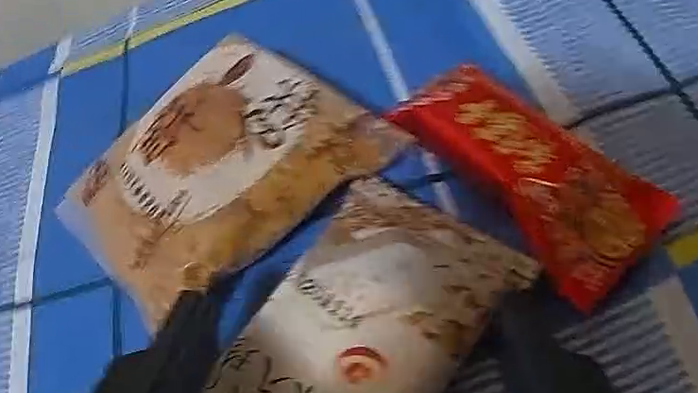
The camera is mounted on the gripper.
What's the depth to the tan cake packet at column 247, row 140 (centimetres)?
14.8 centimetres.
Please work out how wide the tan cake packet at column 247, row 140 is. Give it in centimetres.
7.7 centimetres.
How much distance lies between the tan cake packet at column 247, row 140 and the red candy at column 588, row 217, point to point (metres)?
0.086 metres.
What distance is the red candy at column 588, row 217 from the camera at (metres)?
0.123 metres.
